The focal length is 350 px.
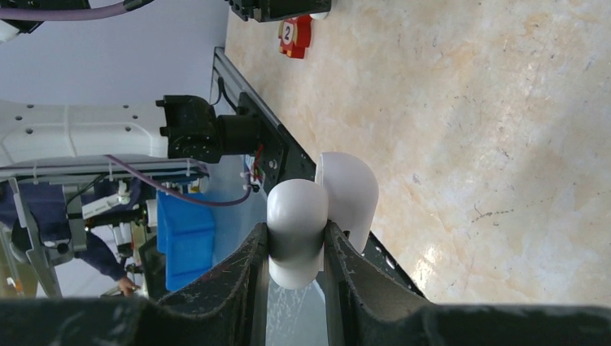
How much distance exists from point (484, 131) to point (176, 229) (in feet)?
2.349

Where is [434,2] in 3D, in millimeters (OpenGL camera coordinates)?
(96, 127, -262)

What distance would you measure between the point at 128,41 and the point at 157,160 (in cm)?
28.1

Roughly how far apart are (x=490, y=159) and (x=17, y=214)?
87.1cm

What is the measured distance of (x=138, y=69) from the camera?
72.2cm

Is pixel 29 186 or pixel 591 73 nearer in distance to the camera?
pixel 591 73

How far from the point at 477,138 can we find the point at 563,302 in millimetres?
111

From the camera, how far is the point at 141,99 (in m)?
0.759

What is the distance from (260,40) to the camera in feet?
1.819

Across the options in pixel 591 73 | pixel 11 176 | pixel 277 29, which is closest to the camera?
pixel 591 73

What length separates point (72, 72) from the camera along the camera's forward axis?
669 mm

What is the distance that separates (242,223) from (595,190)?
0.581 meters

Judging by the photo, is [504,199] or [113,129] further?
[113,129]

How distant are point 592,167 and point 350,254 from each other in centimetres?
15.9

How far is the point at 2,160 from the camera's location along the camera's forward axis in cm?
40.7

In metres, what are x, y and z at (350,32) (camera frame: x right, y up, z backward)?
(0.045, 0.141, -0.355)

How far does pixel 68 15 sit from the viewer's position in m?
0.271

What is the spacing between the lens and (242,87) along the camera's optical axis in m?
0.639

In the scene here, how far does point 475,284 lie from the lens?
247 millimetres

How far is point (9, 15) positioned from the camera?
0.862 feet

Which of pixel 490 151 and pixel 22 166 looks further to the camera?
pixel 22 166

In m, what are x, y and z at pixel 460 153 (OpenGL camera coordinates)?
(0.112, 0.014, -0.251)

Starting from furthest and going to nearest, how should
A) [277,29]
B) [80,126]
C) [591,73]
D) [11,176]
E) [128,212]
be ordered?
[128,212]
[11,176]
[277,29]
[80,126]
[591,73]
